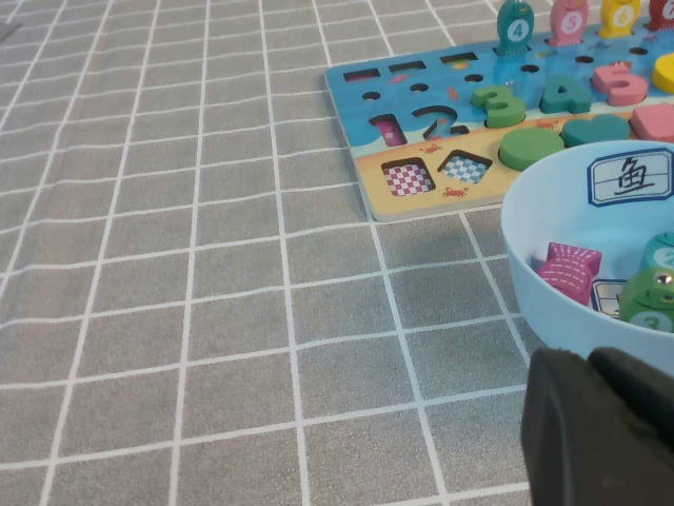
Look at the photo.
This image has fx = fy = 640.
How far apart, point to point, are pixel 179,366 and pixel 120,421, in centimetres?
3.2
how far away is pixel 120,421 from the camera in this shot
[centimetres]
25.8
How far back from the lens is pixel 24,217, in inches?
14.5
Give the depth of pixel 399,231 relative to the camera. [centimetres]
32.9
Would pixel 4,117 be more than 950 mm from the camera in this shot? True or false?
False
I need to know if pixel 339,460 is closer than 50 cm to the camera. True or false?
True
